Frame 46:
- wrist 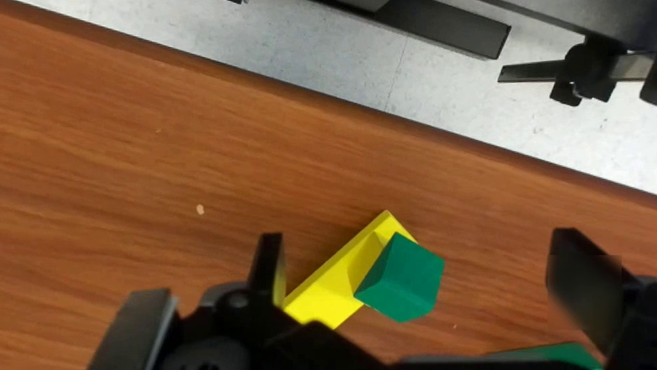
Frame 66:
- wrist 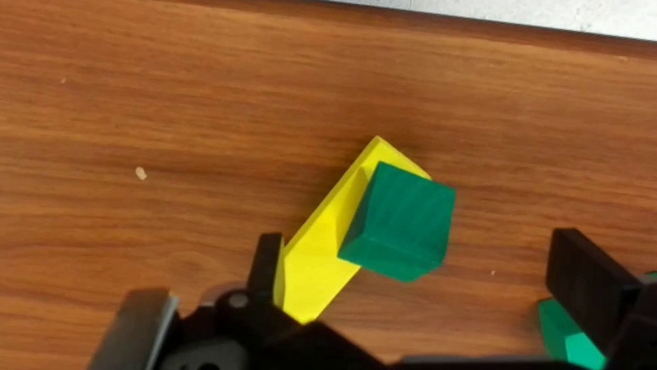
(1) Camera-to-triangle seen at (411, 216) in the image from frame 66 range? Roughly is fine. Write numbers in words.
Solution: one hundred eighty-four millimetres
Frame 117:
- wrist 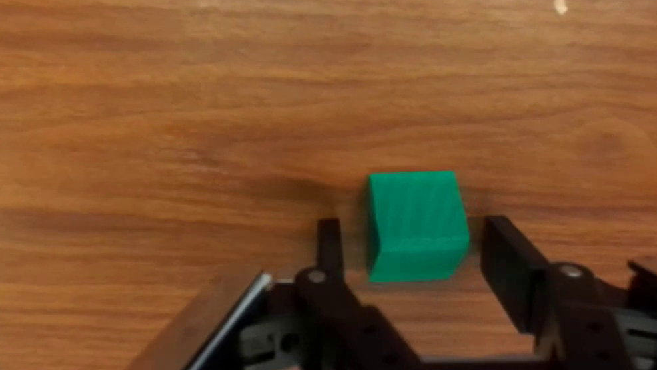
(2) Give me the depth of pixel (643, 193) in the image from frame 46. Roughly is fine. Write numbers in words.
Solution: three hundred four millimetres
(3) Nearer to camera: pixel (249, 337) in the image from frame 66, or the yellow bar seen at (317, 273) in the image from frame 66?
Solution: pixel (249, 337) in the image from frame 66
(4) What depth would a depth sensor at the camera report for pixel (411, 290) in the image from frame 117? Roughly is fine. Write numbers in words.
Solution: one hundred eighty-two millimetres
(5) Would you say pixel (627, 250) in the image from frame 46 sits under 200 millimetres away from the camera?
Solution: no
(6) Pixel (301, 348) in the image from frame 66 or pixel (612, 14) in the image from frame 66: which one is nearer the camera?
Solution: pixel (301, 348) in the image from frame 66
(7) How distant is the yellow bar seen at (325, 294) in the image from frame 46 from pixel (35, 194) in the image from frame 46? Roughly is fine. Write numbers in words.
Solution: one hundred seventy-six millimetres
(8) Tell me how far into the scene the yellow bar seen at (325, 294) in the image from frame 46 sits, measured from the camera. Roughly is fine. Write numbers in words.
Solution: two hundred eighty-one millimetres
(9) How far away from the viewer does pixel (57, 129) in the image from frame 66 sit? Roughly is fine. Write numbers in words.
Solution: two hundred twenty-eight millimetres
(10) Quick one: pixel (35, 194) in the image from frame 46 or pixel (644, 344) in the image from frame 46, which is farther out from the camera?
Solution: pixel (35, 194) in the image from frame 46
